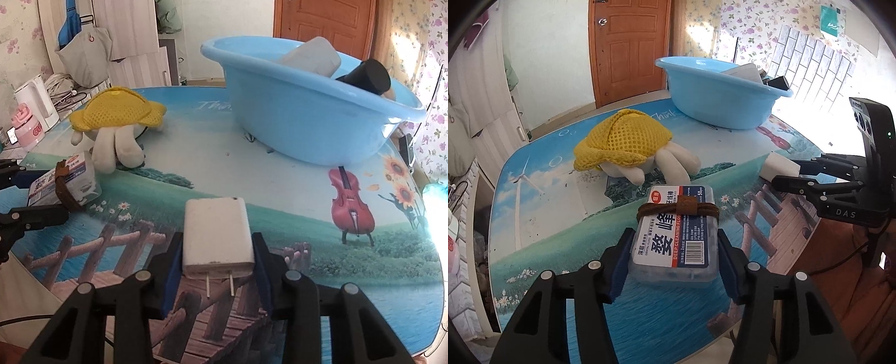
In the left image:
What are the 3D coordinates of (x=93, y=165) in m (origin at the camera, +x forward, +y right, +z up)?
(0.150, -0.115, 0.015)

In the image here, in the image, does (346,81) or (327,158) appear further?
(327,158)

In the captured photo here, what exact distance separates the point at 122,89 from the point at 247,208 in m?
0.175

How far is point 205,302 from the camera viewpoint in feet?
0.336

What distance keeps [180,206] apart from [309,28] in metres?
1.702

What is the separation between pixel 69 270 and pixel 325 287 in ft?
0.540

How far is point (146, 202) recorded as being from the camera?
0.153m

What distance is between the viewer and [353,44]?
3.673ft

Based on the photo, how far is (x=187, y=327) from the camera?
0.091 metres

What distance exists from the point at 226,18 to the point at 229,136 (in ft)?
4.869

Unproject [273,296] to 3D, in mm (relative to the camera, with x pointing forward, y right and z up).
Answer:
(68, 19, -45)

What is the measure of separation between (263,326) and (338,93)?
13.8cm

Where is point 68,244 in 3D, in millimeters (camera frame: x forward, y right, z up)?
(122, -127, -50)

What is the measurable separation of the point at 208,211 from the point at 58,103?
1005 mm

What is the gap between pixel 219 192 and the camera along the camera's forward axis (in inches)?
6.31

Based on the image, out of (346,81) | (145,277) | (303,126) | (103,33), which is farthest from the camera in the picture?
(103,33)

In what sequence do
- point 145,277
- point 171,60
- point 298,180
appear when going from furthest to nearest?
point 171,60, point 298,180, point 145,277

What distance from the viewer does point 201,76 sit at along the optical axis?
1.523 m

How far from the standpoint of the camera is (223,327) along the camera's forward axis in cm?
9.2

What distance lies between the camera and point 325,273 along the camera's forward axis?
0.369ft

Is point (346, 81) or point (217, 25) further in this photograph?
point (217, 25)

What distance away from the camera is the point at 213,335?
0.290ft

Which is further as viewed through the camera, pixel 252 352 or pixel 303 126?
pixel 303 126
